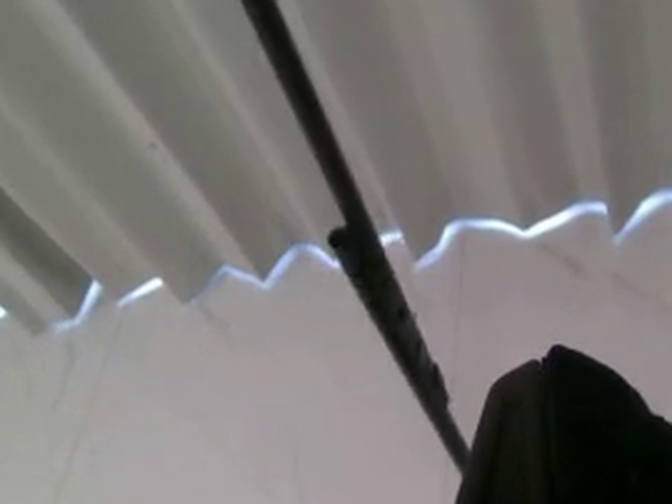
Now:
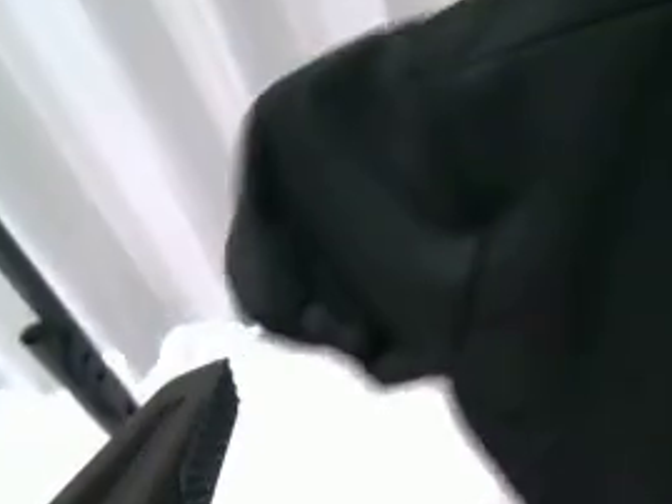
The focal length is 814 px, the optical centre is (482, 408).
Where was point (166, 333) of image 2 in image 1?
[450, 221]
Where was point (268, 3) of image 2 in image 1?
out of view
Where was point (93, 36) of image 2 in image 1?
out of view
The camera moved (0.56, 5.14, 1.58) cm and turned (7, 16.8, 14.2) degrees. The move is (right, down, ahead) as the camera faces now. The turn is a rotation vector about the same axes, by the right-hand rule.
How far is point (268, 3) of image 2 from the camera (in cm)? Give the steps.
Same point in image 1: out of view, so can't triangulate
Depth by eye ≈ 116.1 cm
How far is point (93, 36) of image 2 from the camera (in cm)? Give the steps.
Same point in image 1: out of view, so can't triangulate
Depth by eye ≈ 111.3 cm
